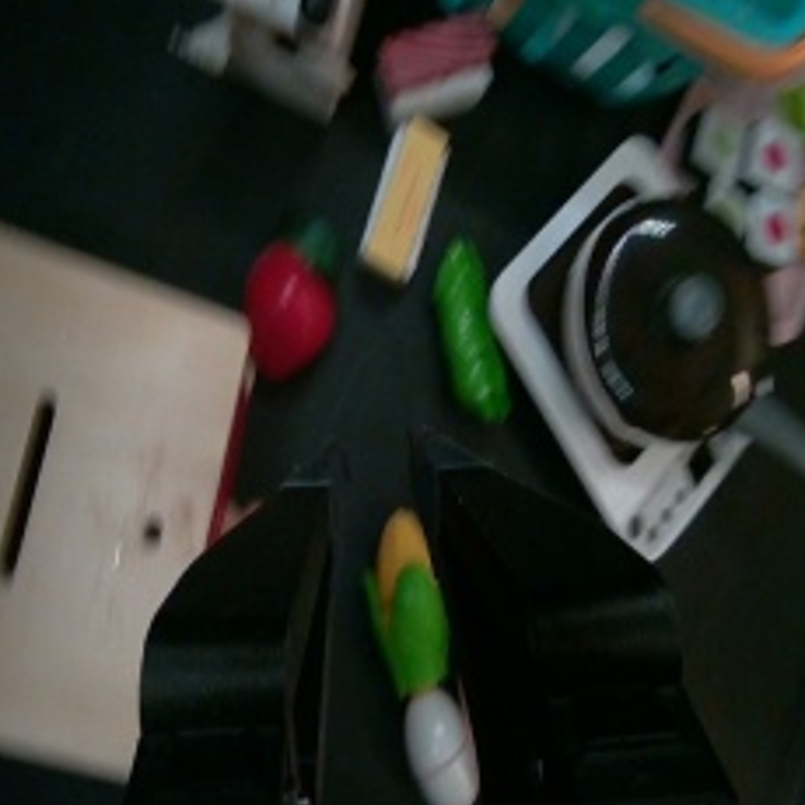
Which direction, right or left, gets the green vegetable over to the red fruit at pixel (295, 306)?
left
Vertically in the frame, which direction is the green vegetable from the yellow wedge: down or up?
down
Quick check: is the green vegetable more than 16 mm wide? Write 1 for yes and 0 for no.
1
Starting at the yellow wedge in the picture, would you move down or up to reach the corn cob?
down
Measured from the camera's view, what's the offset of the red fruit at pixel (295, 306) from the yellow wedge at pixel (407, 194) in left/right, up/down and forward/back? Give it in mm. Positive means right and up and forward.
[-63, -54, -37]
